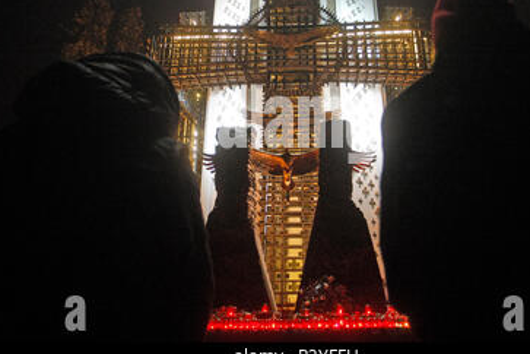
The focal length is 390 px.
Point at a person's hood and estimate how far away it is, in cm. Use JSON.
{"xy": [102, 98], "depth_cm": 70.3}
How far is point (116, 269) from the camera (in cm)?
65.9
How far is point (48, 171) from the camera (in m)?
0.688
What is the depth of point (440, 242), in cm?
69.1
